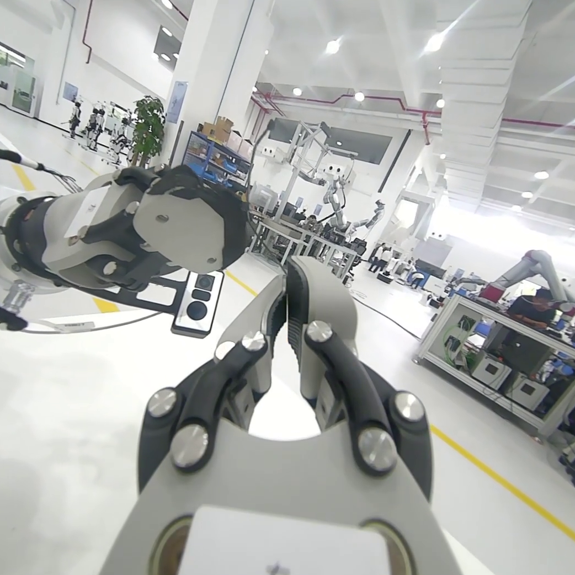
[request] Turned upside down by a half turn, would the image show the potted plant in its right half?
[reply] yes
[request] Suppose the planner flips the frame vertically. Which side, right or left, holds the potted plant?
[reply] left
